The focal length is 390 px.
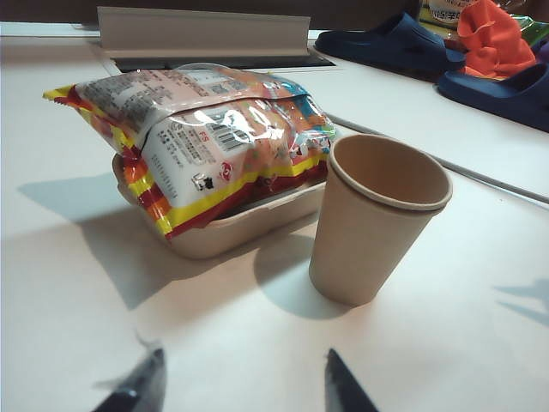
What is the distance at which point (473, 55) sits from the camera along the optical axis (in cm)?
78.7

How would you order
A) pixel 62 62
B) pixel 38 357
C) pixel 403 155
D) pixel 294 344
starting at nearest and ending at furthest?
pixel 38 357, pixel 294 344, pixel 403 155, pixel 62 62

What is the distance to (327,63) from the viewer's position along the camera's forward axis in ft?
2.31

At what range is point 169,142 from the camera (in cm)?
22.4

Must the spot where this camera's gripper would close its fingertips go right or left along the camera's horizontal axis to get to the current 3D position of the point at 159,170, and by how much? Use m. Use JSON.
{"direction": "left", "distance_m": 0.060}

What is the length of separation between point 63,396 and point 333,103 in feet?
1.57

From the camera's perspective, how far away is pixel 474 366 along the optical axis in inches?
9.90

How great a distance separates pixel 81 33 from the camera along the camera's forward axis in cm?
58.6

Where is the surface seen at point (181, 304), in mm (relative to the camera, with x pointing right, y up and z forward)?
(-64, -61, 247)

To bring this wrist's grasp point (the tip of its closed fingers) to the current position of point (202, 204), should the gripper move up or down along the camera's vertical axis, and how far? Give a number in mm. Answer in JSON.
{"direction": "up", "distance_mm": 39}

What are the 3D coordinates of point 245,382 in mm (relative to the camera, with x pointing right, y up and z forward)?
(-20, -96, 215)

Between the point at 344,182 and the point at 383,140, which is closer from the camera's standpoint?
the point at 344,182

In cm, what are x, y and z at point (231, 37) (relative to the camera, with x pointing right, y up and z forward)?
(-8.4, 28.3, 65.2)

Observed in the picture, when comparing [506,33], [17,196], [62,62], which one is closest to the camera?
[17,196]

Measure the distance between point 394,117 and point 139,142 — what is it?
1.376 feet

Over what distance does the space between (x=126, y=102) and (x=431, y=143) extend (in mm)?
401

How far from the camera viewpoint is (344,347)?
24.5 cm

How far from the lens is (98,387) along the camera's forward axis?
0.20m

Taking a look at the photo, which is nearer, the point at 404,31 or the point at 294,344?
the point at 294,344

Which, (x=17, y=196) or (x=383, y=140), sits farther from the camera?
(x=17, y=196)

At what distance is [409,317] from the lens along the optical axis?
27.4 centimetres

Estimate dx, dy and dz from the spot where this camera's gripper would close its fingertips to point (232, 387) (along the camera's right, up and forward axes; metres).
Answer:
(-0.018, -0.060, 0.116)

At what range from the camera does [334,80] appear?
643mm

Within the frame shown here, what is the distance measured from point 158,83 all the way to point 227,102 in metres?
0.05

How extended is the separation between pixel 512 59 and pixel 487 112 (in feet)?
0.72

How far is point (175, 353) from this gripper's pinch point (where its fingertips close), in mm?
143

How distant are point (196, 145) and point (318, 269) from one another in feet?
0.38
